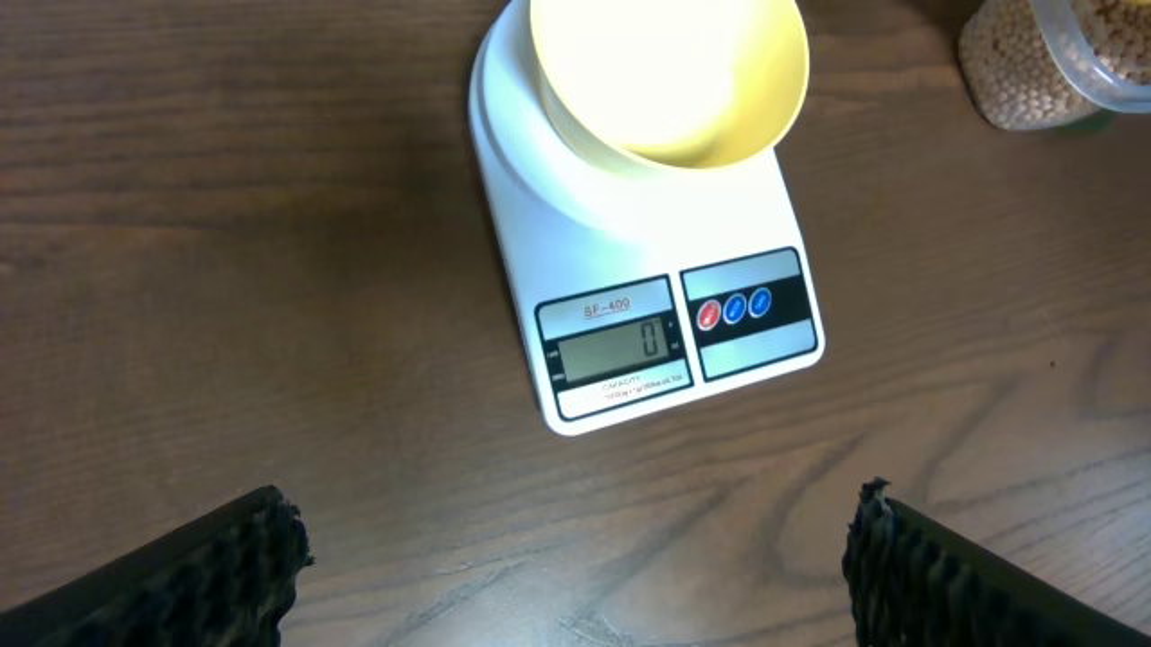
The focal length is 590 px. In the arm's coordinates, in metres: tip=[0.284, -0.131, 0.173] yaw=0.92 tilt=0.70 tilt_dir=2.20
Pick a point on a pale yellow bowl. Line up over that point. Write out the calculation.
Pale yellow bowl: at (673, 74)
Spot straight below the gripper: (485, 479)
Error right in the picture ≈ 0.076 m
Error up in the picture ≈ 0.187 m
Picture right, in the arm's axes = (cos(yaw), sin(yaw)) = (cos(0.92), sin(0.92)) = (0.606, 0.796)
Picture up, in the arm's axes = (-sin(yaw), cos(yaw)) = (-0.796, 0.606)
Move = error right · picture right + error up · picture up = 0.076 · (0.606, 0.796) + 0.187 · (-0.796, 0.606) = (-0.103, 0.174) m
New position = tip + move = (0.284, -0.131) + (-0.103, 0.174) = (0.181, 0.043) m
Distance to move = √((-0.103)² + 0.174²) = 0.202 m
Lined up before the move (within 0.02 m)? 0.202 ≥ 0.02, so no
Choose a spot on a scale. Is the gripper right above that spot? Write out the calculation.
Scale: at (657, 257)
Spot straight below the gripper: (485, 479)
Error right in the picture ≈ 0.075 m
Error up in the picture ≈ 0.103 m
Picture right, in the arm's axes = (cos(yaw), sin(yaw)) = (cos(0.92), sin(0.92)) = (0.606, 0.796)
Picture up, in the arm's axes = (-sin(yaw), cos(yaw)) = (-0.796, 0.606)
Move = error right · picture right + error up · picture up = 0.075 · (0.606, 0.796) + 0.103 · (-0.796, 0.606) = (-0.037, 0.122) m
New position = tip + move = (0.284, -0.131) + (-0.037, 0.122) = (0.247, -0.009) m
Distance to move = √((-0.037)² + 0.122²) = 0.127 m
Lined up (within 0.02 m)? 0.127 ≥ 0.02, so no
